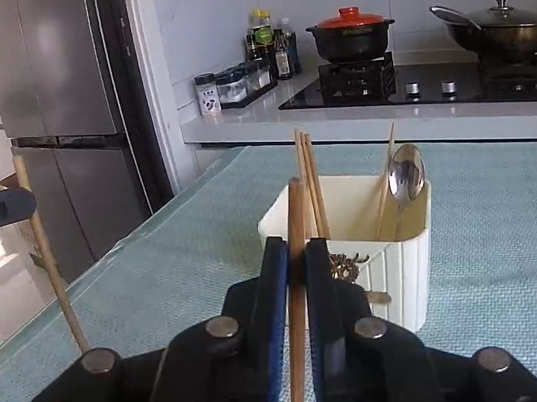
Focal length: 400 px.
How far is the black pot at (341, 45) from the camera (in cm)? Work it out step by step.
Actual span ≈ 20.3 cm
Edge pixels: (315, 46), (388, 39)
Span in pixels = √((388 - 315)² + (46 - 39)²) = 73 px
Distance from the camera = focal length × actual span / span in pixels = 400 × 20.3 / 73 = 111.2 cm
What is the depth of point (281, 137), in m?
0.93
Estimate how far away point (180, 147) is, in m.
1.04
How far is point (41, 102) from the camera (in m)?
1.20
